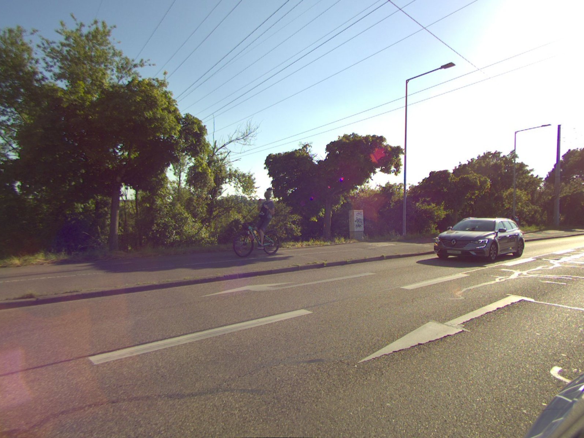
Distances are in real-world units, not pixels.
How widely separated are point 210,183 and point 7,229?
7457mm

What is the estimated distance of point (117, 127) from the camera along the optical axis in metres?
9.42

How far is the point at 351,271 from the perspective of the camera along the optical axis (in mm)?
9502

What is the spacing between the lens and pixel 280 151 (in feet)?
50.8

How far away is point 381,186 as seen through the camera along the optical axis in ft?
83.2

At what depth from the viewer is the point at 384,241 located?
16.4 meters

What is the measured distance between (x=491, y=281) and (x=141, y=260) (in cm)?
841

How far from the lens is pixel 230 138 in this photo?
1566 centimetres

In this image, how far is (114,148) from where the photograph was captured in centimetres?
1123

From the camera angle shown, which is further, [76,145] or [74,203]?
[74,203]

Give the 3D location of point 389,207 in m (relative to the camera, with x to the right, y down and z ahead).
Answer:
(6.19, -0.74, 23.48)

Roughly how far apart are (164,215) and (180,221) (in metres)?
2.52

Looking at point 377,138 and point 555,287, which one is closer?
point 555,287

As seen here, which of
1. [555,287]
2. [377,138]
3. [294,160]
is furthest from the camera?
[377,138]

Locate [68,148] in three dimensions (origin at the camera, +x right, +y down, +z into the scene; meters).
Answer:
(-6.24, -1.89, 9.83)

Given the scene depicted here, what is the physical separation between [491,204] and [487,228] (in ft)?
91.4

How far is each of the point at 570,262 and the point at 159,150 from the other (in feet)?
42.7

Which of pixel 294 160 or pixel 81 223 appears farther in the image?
pixel 294 160

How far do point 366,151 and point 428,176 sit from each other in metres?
10.7

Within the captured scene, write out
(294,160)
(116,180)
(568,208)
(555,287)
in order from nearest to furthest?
(555,287) → (116,180) → (294,160) → (568,208)

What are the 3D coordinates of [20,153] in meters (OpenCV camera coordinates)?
(-6.58, -1.52, 8.47)

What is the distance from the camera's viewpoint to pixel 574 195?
4529cm

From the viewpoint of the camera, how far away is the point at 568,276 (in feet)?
30.1
